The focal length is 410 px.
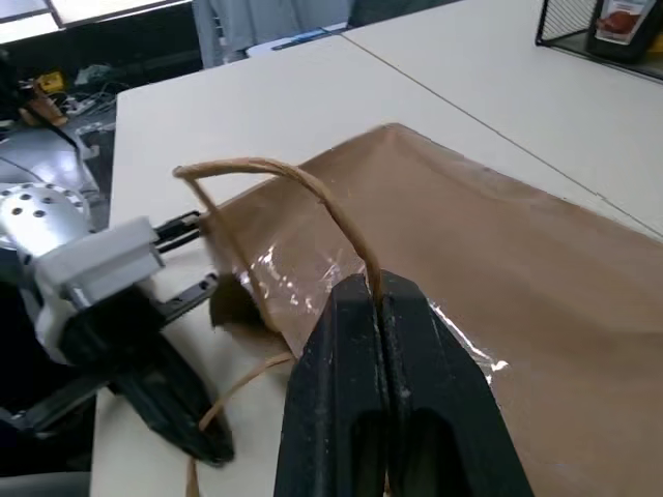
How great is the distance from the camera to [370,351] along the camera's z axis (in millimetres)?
66

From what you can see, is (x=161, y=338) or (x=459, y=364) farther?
(x=161, y=338)

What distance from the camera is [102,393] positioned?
246mm

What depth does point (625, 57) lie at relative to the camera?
0.47 m

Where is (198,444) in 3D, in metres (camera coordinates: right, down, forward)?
(-0.065, 0.097, 0.202)

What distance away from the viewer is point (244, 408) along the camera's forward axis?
22.6 cm

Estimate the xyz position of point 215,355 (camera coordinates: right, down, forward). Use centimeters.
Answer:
(-6.9, 6.5, 25.1)

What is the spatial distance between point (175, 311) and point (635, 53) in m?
0.56

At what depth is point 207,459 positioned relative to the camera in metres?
0.20

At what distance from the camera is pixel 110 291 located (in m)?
0.17

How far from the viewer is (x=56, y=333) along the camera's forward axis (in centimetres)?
20.9

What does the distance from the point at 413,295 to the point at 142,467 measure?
203 mm

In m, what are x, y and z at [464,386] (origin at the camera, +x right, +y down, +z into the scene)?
(0.021, 0.021, 0.062)

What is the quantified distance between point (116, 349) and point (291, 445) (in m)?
0.18

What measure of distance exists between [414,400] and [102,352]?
197 millimetres

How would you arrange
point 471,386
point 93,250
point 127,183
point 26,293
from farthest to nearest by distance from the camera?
point 127,183 > point 26,293 > point 93,250 > point 471,386

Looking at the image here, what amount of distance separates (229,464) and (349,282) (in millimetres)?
166

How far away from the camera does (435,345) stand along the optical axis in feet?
0.22

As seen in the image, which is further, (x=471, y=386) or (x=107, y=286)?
(x=107, y=286)

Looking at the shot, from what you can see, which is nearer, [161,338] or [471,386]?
[471,386]

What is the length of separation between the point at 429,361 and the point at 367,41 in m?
0.70

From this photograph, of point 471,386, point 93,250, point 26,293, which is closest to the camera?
point 471,386

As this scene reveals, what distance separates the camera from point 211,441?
0.20 meters
